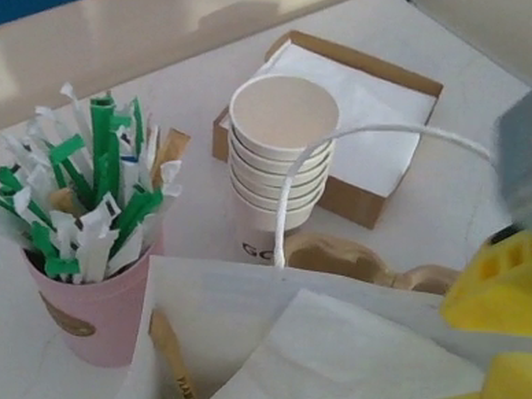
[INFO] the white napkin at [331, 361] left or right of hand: Right.
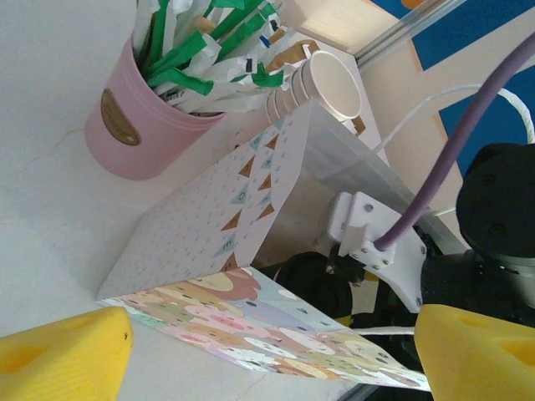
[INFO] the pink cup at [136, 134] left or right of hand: Left.
